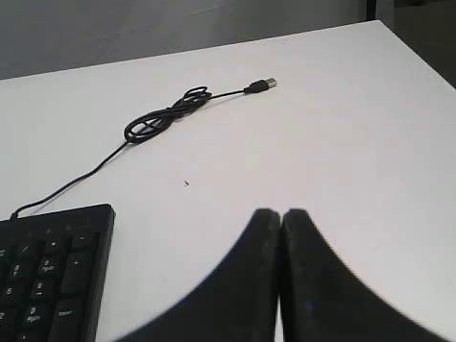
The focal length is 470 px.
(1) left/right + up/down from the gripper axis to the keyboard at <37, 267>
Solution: 16.3 cm to the left and 12.7 cm down.
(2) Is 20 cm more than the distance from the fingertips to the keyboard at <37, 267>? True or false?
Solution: False.
